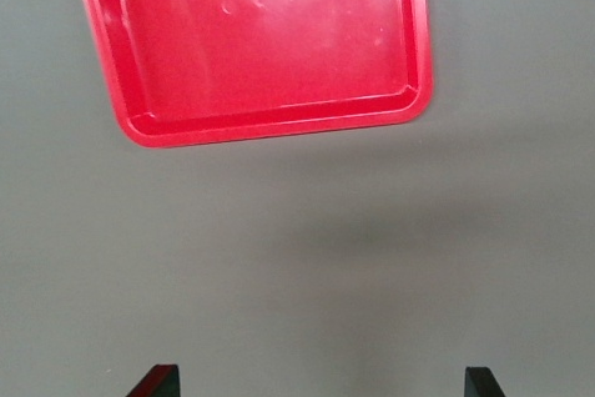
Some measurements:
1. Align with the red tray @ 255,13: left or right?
Looks like left.
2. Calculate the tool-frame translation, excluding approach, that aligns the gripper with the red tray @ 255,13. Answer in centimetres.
Move 9.1 cm left and 21.6 cm up.
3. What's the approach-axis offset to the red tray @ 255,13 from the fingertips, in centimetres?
Around 34.6 cm to go.
